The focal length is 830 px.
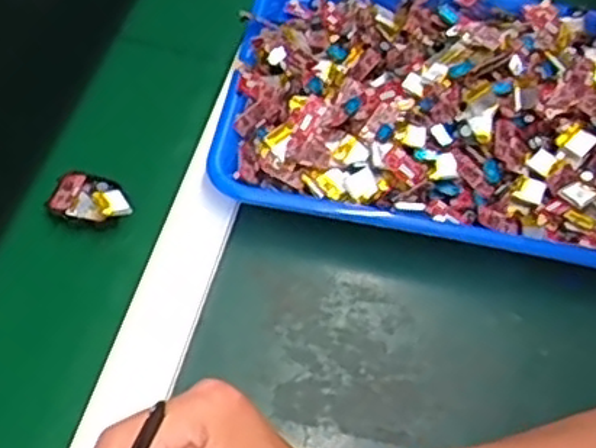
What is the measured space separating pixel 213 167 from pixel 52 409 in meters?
0.177

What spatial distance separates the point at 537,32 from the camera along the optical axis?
622mm

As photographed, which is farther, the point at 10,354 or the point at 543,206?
the point at 543,206

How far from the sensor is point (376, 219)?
51.3 centimetres

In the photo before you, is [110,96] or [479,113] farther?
[110,96]

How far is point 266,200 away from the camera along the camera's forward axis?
0.518 meters

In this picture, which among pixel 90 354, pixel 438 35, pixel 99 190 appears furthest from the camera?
pixel 438 35

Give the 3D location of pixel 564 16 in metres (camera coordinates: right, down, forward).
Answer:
(0.199, -0.155, 0.635)

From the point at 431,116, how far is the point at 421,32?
0.089 metres

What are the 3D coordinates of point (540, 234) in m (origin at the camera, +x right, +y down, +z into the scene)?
(0.151, 0.006, 0.524)

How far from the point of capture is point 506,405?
0.485 m

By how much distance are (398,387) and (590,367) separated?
121 mm

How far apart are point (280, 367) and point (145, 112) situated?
234 mm

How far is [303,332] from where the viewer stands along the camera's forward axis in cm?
49.4

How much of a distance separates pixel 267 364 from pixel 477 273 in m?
0.142

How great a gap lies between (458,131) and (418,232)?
0.088 m

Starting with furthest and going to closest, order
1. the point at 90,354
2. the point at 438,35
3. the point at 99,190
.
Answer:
the point at 438,35
the point at 99,190
the point at 90,354

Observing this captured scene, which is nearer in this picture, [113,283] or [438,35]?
[113,283]

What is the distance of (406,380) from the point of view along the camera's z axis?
48.1 centimetres

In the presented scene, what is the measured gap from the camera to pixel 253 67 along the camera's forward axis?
57.0cm

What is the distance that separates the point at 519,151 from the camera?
561 mm

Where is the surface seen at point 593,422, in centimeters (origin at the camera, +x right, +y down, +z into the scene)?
(14.4, 9.7, 41.0)

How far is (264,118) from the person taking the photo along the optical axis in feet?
1.816
